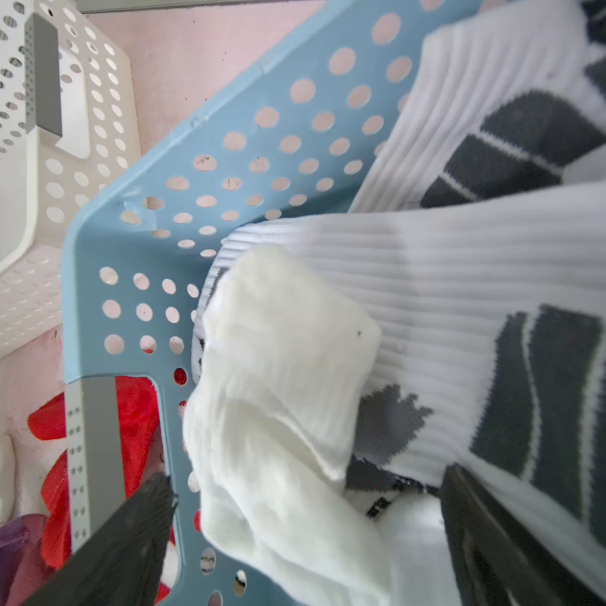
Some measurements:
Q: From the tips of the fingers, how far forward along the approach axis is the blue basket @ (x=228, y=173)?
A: around 8.2cm
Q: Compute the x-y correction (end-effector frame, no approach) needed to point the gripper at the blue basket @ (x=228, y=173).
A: left: 3.2cm / up: 6.8cm
